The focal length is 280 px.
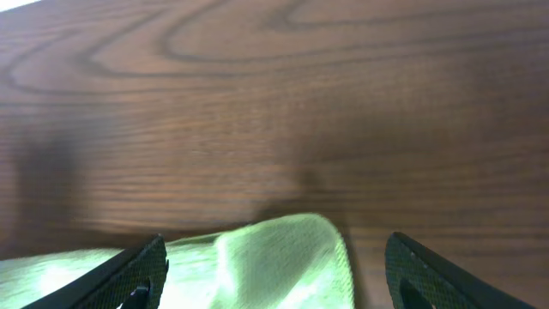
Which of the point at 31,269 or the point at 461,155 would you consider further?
the point at 31,269

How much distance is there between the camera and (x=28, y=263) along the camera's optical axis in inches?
8.00

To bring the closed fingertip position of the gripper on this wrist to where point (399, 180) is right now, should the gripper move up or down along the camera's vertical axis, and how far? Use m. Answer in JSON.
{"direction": "up", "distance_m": 0.019}

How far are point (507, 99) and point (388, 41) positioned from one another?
76 millimetres

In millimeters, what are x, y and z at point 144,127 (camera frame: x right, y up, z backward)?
(-103, 21, -224)

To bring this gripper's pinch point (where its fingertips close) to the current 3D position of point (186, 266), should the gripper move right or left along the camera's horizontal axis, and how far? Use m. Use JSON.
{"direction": "left", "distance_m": 0.054}

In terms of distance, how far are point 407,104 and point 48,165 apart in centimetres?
29.3

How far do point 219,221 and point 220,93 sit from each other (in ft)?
0.311

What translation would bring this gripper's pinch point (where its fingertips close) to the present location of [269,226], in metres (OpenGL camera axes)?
(-0.001, -0.008, -0.071)

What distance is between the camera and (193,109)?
0.215 m

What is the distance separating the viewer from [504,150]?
147 millimetres

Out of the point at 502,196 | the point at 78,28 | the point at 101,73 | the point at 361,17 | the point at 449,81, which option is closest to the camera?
the point at 502,196

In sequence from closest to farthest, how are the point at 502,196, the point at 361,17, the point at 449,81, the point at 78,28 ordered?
the point at 502,196 → the point at 449,81 → the point at 361,17 → the point at 78,28

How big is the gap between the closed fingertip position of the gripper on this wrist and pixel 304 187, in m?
0.081

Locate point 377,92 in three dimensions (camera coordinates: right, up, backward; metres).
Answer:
(0.067, 0.039, -0.177)

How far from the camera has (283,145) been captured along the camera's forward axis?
0.184 m

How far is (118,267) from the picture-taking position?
7.0cm

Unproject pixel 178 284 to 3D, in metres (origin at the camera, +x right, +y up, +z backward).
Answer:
(-0.059, -0.083, -0.175)

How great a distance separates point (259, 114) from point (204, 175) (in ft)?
0.188

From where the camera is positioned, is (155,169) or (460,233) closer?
(460,233)

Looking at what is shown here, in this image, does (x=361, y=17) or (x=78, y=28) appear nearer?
(x=361, y=17)

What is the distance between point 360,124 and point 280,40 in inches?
3.60

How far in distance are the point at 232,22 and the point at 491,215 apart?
0.721ft

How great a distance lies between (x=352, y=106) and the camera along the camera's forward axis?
178mm

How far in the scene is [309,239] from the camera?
6.19 inches

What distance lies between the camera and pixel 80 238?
21.0 centimetres

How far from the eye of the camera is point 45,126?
0.852 feet
